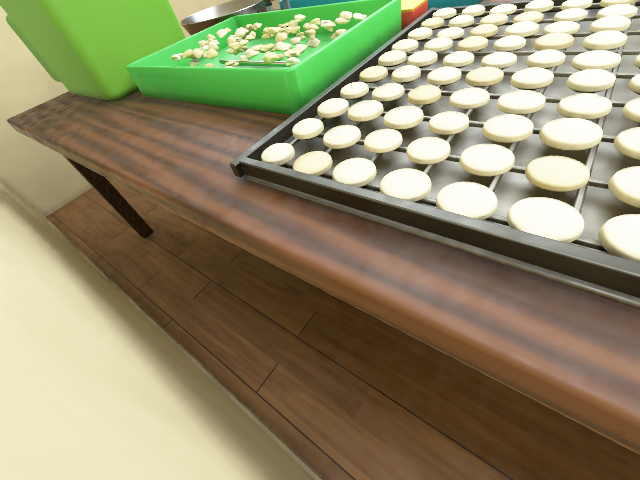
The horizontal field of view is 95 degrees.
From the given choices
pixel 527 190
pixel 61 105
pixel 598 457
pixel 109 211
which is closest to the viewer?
pixel 527 190

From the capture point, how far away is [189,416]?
1.313 feet

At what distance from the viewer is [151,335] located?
2.829 ft

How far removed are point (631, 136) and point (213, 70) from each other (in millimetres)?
806

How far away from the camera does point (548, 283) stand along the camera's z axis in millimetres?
294

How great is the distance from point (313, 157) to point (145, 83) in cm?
85.7

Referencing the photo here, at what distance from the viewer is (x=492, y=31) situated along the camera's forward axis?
684mm

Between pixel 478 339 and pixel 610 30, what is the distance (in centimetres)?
72.0

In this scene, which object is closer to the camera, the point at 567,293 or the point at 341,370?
the point at 567,293

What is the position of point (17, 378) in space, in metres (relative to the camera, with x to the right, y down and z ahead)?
(-0.189, 0.086, 0.182)

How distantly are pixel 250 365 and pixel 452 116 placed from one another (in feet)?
3.453

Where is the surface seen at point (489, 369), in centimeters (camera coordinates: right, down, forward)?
(16.6, 12.7, 28.5)

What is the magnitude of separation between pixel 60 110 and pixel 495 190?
5.121 feet

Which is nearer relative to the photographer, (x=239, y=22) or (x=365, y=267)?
(x=365, y=267)

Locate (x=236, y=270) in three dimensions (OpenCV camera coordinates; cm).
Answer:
(-41.8, 15.3, 145.7)

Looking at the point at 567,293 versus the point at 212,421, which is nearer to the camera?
the point at 567,293

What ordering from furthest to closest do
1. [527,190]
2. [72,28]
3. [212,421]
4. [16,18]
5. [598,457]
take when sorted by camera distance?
[16,18] > [72,28] > [598,457] > [212,421] > [527,190]

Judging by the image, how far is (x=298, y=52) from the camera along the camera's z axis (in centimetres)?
79.3

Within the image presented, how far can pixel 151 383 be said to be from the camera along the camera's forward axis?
0.403 metres

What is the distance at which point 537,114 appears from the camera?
1.562 ft

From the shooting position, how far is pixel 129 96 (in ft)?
3.593

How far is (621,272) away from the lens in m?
0.252

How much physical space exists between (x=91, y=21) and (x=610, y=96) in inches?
53.67
